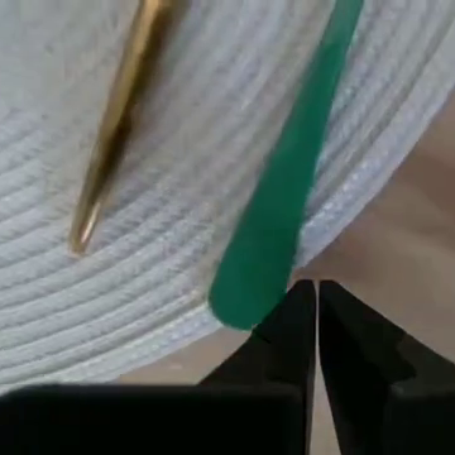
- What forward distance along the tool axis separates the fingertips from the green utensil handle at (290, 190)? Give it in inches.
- 0.4 inches
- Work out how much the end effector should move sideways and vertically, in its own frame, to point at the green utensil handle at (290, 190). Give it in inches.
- 0.3 inches left and 1.0 inches up
